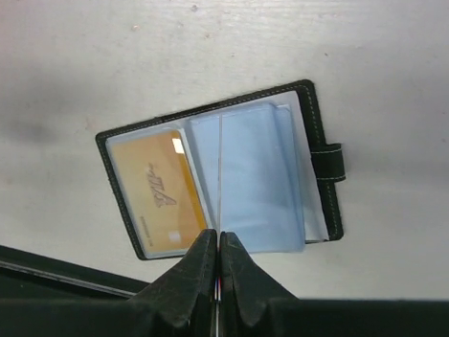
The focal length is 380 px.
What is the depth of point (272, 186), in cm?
23.2
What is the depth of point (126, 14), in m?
0.24
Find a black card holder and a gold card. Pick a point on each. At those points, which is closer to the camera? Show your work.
Black card holder: pixel (327, 159), depth: about 22.1 cm
Gold card: pixel (151, 164), depth: about 26.0 cm
Compare the depths: 22.1 < 26.0
Closer to the camera: black card holder
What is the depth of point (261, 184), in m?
0.23
